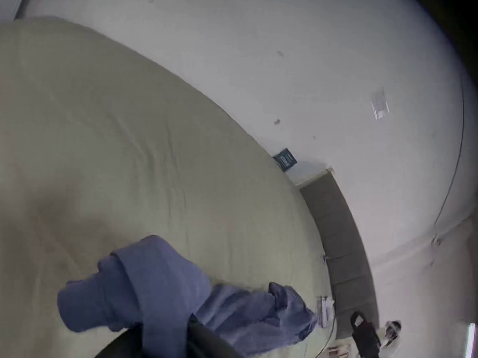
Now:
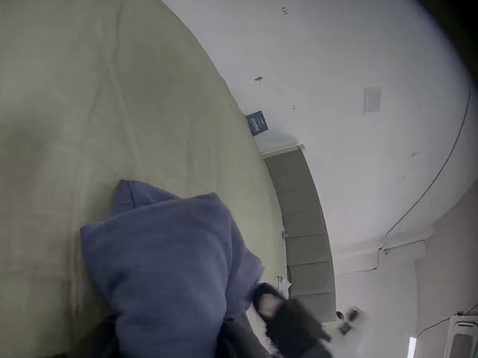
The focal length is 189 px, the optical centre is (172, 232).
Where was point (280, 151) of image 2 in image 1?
[312, 179]
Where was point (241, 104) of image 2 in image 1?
[268, 148]
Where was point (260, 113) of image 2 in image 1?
[286, 150]
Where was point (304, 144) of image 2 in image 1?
[332, 166]
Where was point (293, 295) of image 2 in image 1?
[339, 310]
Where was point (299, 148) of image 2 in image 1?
[328, 171]
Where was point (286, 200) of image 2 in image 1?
[324, 225]
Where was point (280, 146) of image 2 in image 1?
[311, 174]
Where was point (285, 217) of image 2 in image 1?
[324, 241]
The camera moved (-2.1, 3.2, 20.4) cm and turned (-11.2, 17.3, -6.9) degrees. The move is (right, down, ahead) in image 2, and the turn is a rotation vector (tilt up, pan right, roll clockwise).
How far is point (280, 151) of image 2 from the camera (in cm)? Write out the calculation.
Same point in image 1: (312, 179)
Lens distortion: too large to triangulate
Depth by eye ≈ 113.2 cm
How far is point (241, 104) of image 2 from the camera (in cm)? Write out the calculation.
Same point in image 1: (268, 148)
Lens distortion: too large to triangulate
Depth by eye ≈ 89.6 cm
